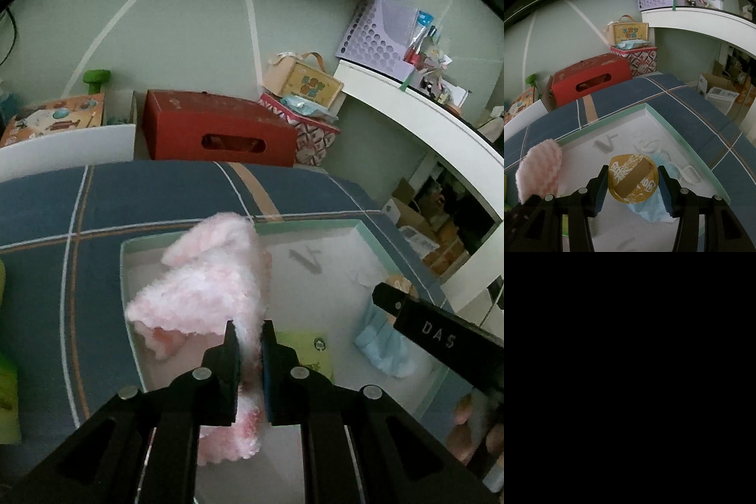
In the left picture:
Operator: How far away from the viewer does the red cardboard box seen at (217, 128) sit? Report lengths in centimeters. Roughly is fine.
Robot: 43 cm.
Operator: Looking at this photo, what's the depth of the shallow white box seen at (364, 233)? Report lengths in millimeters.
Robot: 309 mm.
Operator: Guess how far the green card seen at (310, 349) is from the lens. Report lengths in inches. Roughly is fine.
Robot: 6 in.
